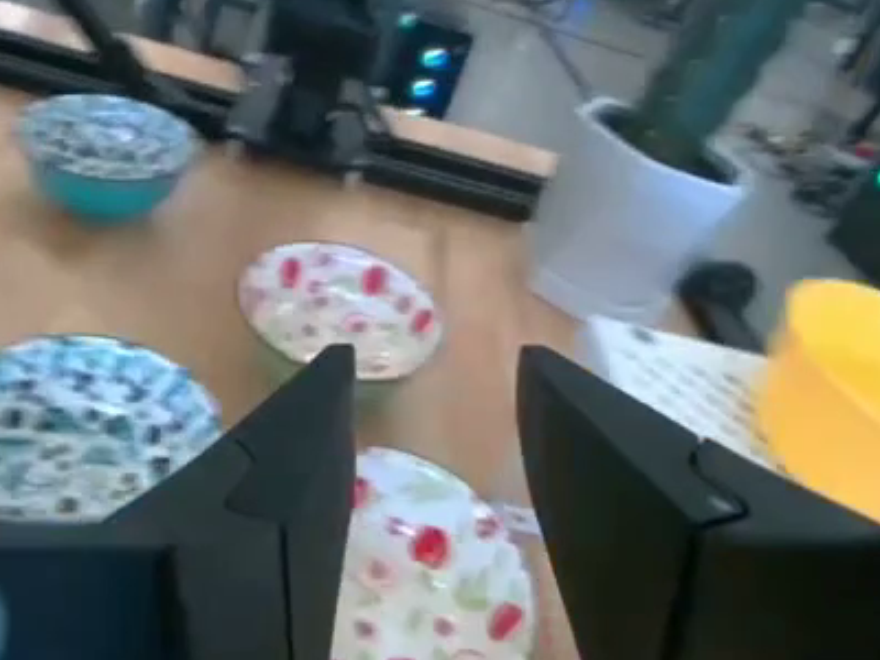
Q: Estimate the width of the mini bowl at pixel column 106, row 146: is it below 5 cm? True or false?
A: false
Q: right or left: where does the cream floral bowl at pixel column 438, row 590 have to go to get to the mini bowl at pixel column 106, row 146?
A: left
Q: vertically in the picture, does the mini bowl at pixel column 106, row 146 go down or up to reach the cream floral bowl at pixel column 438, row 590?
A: down
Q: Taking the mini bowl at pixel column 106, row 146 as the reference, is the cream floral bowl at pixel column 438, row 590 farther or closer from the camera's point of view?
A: closer
